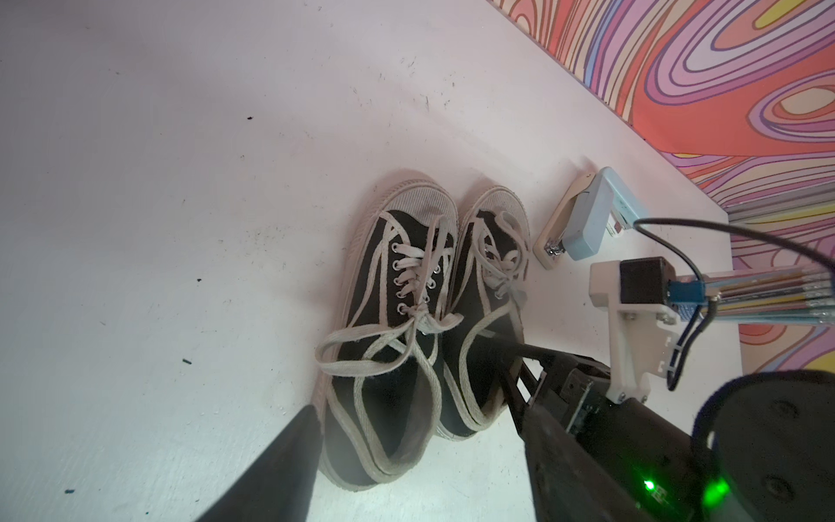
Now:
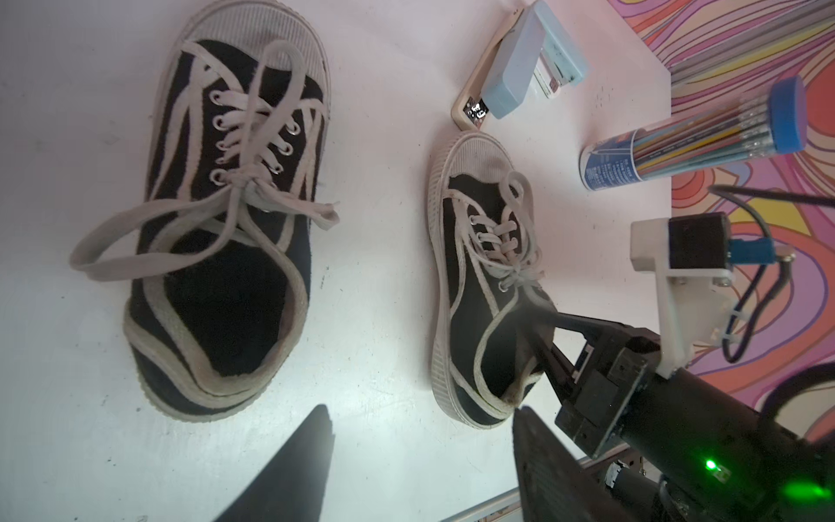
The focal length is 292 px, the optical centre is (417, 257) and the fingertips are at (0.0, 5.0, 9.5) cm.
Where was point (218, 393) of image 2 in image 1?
[387, 472]
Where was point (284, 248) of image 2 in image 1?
[432, 362]
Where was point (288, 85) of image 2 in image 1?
[437, 239]
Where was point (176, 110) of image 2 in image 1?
[374, 257]
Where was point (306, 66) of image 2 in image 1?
[448, 225]
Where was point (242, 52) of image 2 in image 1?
[414, 219]
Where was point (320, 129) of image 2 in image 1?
[451, 268]
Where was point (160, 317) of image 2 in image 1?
[356, 404]
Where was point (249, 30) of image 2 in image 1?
[419, 203]
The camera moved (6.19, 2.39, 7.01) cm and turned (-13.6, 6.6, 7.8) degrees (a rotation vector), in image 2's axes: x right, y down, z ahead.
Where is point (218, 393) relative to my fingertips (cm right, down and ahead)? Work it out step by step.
Same point in image 1: (387, 472)
Lens distortion: small
Without the rotation = (387, 472) rotated by (13.6, -6.6, -7.8) degrees = (380, 385)
Disparity in x = 380 - 218 = 162 px
Pixels from centre = 380 - 417 = -37 px
Depth = (focal length * move right - pixels from centre * move ahead) / disparity = (292 * 6.19 - (-37) * 7.01) / 162 = (1807.48 - (-259.37)) / 162 = 2066.85 / 162 = 12.8 cm
Right of the camera ~ -8.7 cm
Down from the camera ~ 5.6 cm
From the fingertips = (right, down, depth) - fingertips = (-8.7, 5.6, 12.8) - (0.0, 5.0, 9.5) = (-8.7, 0.6, 3.3) cm
Between the fingers? no
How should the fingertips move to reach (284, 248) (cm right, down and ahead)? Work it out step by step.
Same point in image 1: (432, 362)
Lens distortion: small
Without the rotation = (432, 362) rotated by (13.6, -6.6, -7.8) degrees = (407, 288)
Disparity in x = 407 - 284 = 123 px
Pixels from centre = 407 - 417 = -10 px
Depth = (focal length * move right - pixels from centre * move ahead) / disparity = (292 * 6.19 - (-10) * 7.01) / 123 = (1807.48 - (-70.1)) / 123 = 1877.58 / 123 = 15.3 cm
Right of the camera = (x - centre x) * depth / focal length = (284 - 417) * 15.3 / 292 = -7.0 cm
Down from the camera = (y - centre y) * depth / focal length = (248 - 257) * 15.3 / 292 = -0.5 cm
From the fingertips = (right, down, depth) - fingertips = (-7.0, -0.5, 15.3) - (0.0, 5.0, 9.5) = (-7.0, -5.5, 5.8) cm
Between the fingers? no
